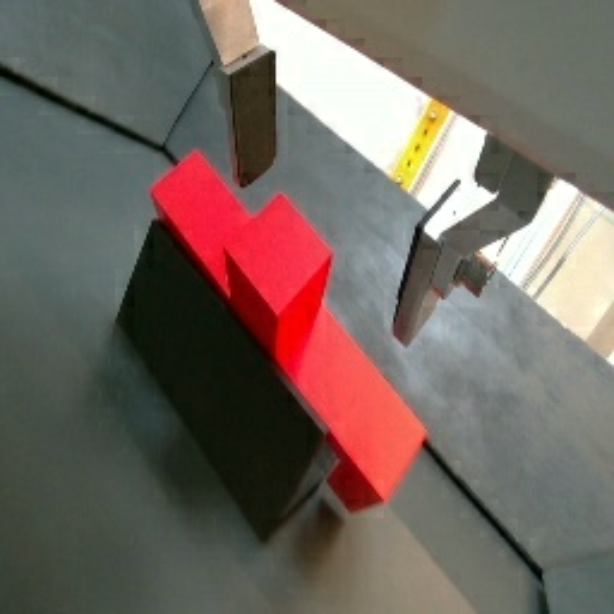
Kindly provide the distance between the spot at 15,147 and the spot at 53,516. Give it in mm.
=> 240 mm
What's the camera-distance offset of the spot at 281,128 beyond the spot at 584,344? Give it in mm.
=> 128 mm
What's the z-distance of the spot at 53,516 from the camera? Give it in mm.
=> 117 mm
How much distance separates the camera from the spot at 53,528? Give it in mm.
=> 115 mm
What is the depth value of the spot at 322,399? Give it in mm.
=> 160 mm
depth from camera for the spot at 15,147
Give it in mm.
=> 268 mm
